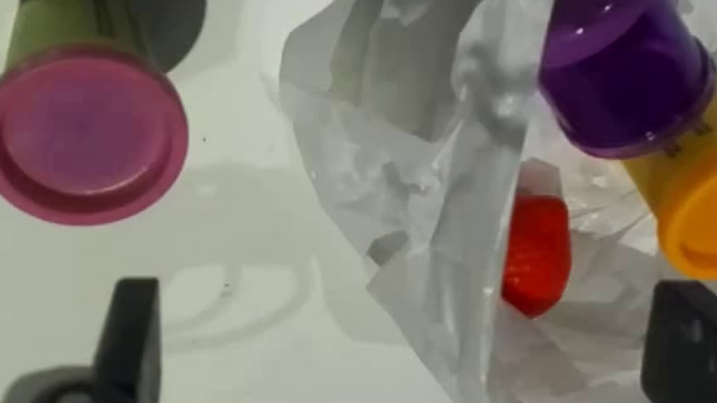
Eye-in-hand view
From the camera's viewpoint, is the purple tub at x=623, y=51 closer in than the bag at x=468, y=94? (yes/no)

no

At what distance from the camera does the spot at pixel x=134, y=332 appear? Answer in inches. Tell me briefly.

The spot at pixel x=134, y=332 sits 5.2 in from the camera.

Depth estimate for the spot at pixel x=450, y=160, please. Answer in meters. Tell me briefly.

The depth of the spot at pixel x=450, y=160 is 0.229 m.

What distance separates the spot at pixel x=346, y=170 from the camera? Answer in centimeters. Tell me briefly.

Seen from the camera, the spot at pixel x=346, y=170 lies at a depth of 27.9 cm.

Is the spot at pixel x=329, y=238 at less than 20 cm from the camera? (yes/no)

no

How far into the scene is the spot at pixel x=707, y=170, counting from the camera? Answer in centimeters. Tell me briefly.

The spot at pixel x=707, y=170 sits 28.1 cm from the camera.

